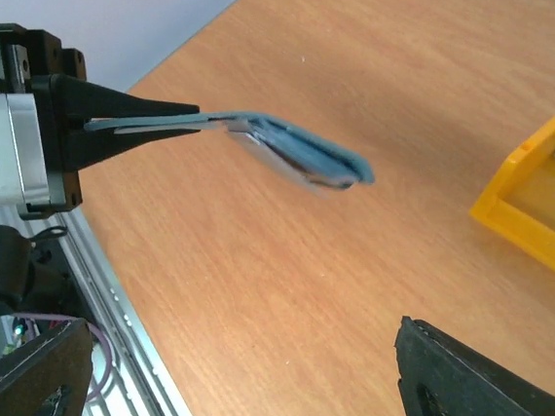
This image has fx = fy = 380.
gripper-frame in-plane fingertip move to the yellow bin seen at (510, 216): 9.4 in right and 3.3 in down
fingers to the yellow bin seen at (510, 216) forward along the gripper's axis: 9.1 in
